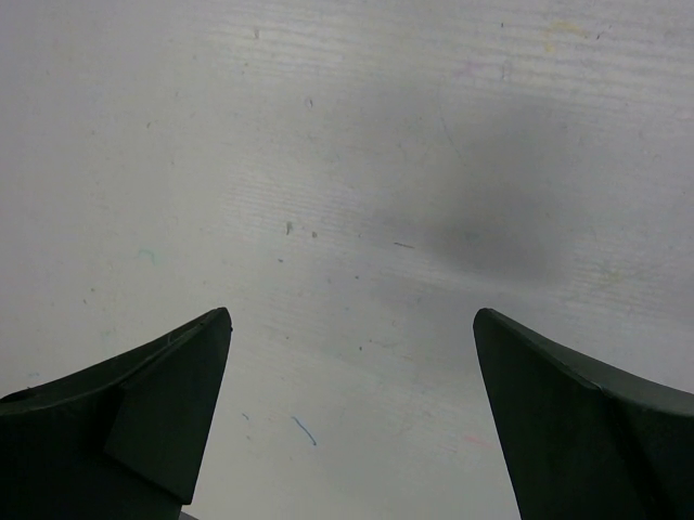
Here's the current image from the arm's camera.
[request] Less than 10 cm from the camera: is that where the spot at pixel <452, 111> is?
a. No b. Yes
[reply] a
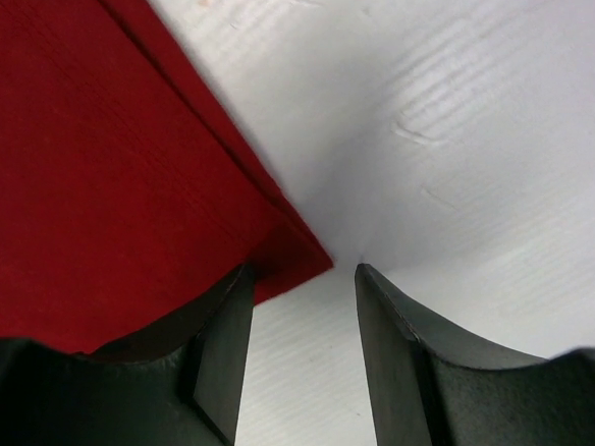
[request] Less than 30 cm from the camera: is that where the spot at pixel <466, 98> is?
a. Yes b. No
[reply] a
